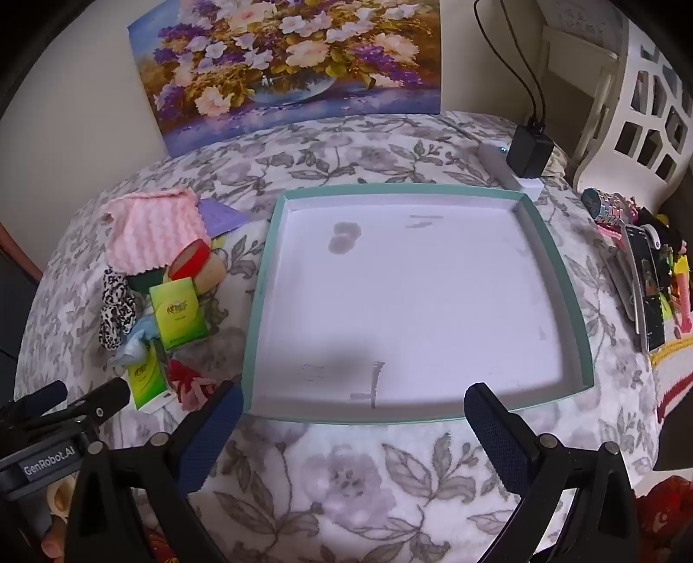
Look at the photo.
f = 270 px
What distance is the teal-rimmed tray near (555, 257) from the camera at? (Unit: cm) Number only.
21.8
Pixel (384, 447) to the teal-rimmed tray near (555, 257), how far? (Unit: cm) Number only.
25.0
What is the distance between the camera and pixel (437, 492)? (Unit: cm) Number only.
15.9
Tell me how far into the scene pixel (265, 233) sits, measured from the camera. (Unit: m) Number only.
0.292
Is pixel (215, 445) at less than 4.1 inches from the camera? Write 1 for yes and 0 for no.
1
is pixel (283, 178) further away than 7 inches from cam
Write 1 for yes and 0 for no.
1
